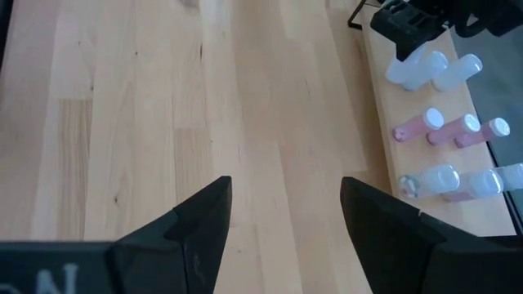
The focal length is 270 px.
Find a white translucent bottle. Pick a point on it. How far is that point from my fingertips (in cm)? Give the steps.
Where the fingertips would meet: at (288, 191), depth ≈ 10.9 cm
White translucent bottle: at (433, 182), depth ≈ 31.2 cm
Ahead = object depth - fingertip depth = 31.2 - 10.9 = 20.3 cm
Right of the fingertips ≈ 19.2 cm
Down from the fingertips ≈ 2.5 cm
Total distance = sqrt(ahead^2 + right^2 + down^2) = sqrt(20.3^2 + 19.2^2 + 2.5^2) = 28.1 cm
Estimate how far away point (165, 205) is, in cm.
31.0
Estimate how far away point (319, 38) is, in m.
0.473
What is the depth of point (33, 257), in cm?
3.4
